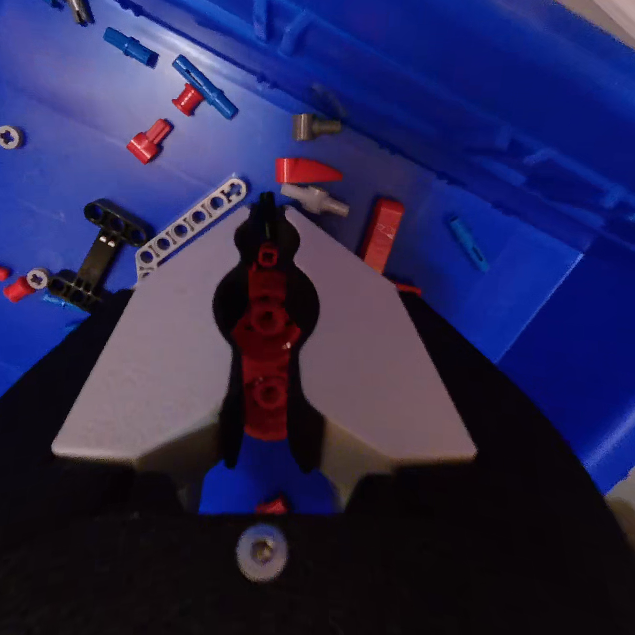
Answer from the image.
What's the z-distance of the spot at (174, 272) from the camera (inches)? I'd estimate 3.9 inches.
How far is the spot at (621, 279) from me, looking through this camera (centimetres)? The depth is 15.4 centimetres.
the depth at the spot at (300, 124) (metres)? Its depth is about 0.129 metres.
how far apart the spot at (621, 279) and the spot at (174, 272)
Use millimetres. About 143 millimetres.
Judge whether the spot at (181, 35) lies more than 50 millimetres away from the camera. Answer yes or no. Yes.
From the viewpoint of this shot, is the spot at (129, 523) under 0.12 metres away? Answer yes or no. Yes.
